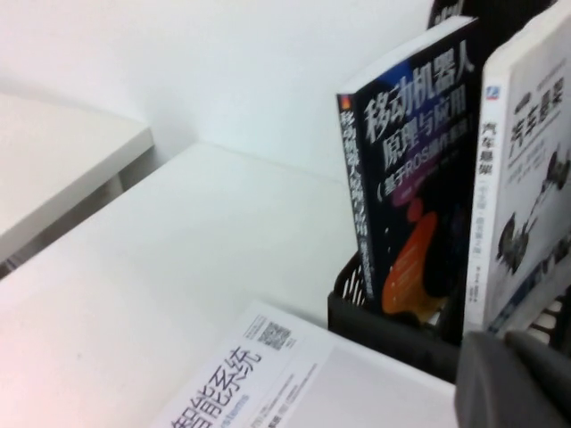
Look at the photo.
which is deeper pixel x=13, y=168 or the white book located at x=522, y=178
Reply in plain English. In this photo, of pixel x=13, y=168 and the white book located at x=522, y=178, the more distant one is pixel x=13, y=168.
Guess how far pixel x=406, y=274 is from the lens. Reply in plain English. The picture puts pixel x=406, y=274 at a depth of 447 millimetres.
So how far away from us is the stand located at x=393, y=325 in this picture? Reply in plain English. In camera coordinates, the stand located at x=393, y=325 has a depth of 397 millimetres.
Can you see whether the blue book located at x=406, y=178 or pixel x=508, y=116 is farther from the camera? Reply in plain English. Of the blue book located at x=406, y=178 and pixel x=508, y=116, the one with the larger depth is the blue book located at x=406, y=178.
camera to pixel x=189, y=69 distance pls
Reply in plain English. Seen from the camera, pixel x=189, y=69 lies at a depth of 677 millimetres.
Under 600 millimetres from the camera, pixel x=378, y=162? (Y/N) Y.
